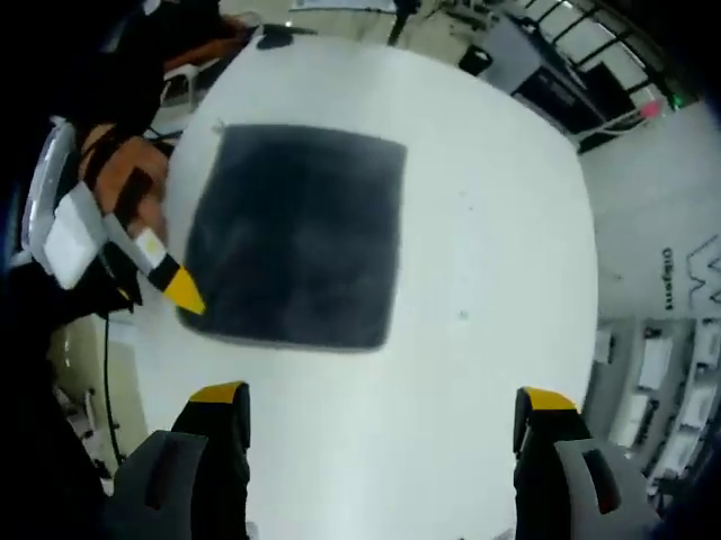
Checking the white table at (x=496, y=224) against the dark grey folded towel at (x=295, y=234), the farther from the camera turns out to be the white table.
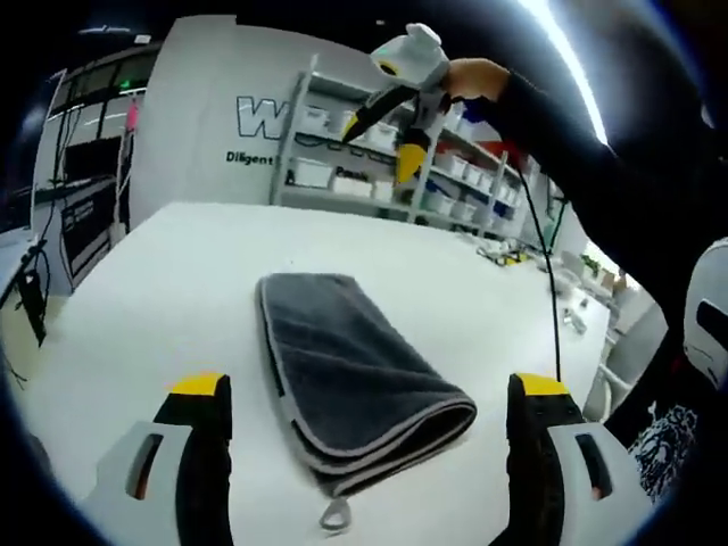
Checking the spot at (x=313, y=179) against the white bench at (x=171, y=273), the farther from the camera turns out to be the spot at (x=313, y=179).
